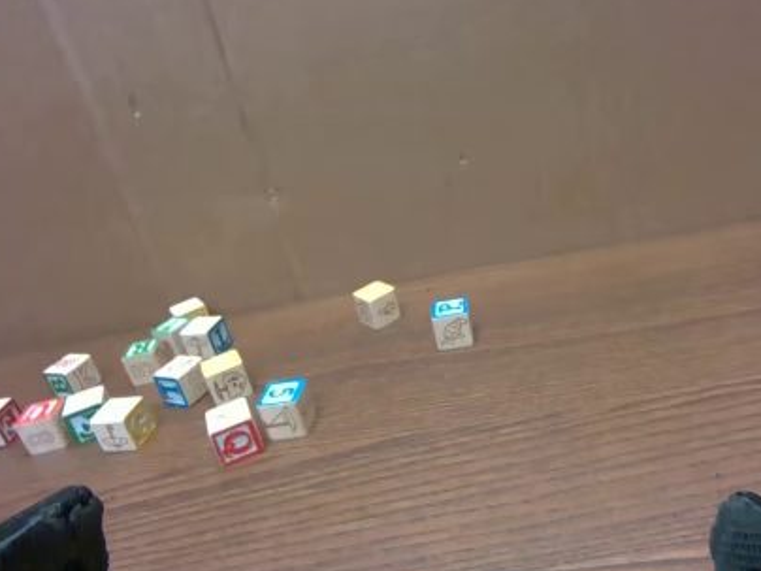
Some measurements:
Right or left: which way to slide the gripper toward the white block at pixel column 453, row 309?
Right
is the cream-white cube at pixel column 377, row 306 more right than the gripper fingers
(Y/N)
N
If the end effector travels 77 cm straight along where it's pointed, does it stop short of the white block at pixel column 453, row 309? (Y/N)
N
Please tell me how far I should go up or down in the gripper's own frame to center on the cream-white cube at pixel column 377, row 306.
Down: 16.1 cm
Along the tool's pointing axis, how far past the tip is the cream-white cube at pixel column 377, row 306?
41.6 cm
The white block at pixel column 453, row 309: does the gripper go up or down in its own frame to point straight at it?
Down
